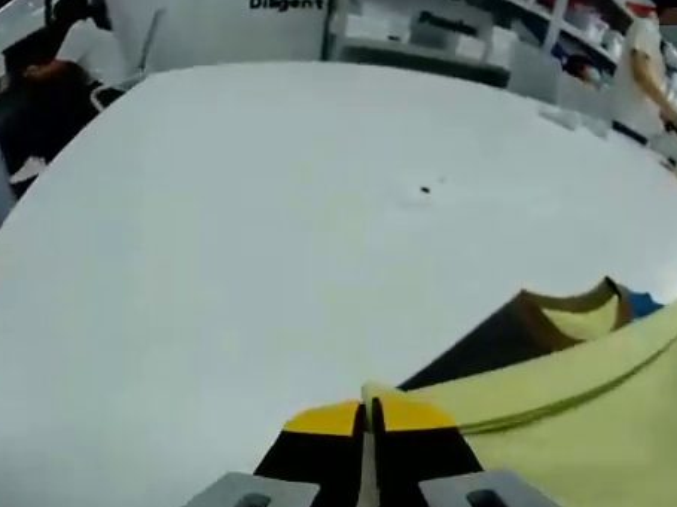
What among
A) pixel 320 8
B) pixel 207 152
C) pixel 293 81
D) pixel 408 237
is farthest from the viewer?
pixel 320 8

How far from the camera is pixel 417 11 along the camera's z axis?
6.116ft

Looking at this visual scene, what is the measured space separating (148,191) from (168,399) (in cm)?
19.9

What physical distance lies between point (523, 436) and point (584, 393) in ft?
0.191

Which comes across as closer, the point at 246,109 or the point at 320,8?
the point at 246,109

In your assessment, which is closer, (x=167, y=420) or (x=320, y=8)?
(x=167, y=420)

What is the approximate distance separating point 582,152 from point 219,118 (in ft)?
2.240

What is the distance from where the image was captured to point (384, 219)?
247 mm

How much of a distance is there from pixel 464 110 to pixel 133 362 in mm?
605

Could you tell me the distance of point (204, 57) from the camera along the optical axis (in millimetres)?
1825

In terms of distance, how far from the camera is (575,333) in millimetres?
171

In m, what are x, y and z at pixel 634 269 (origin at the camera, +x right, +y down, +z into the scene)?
(0.329, 0.018, 0.237)

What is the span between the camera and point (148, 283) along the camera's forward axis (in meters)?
0.181

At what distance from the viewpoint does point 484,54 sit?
1.729 metres

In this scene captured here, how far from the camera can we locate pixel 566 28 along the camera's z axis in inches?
56.37

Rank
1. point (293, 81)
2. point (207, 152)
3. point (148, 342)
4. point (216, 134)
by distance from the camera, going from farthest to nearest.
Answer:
point (293, 81) > point (216, 134) > point (207, 152) > point (148, 342)

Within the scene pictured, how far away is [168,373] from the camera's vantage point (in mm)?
142

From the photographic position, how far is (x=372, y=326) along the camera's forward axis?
0.176 metres

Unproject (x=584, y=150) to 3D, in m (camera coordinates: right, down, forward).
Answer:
(0.527, -0.228, 0.507)

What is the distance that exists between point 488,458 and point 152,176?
1.126 feet

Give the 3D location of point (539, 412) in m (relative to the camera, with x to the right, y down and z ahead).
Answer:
(0.097, 0.080, 0.118)

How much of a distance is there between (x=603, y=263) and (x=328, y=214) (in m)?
0.277

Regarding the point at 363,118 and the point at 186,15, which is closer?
the point at 363,118
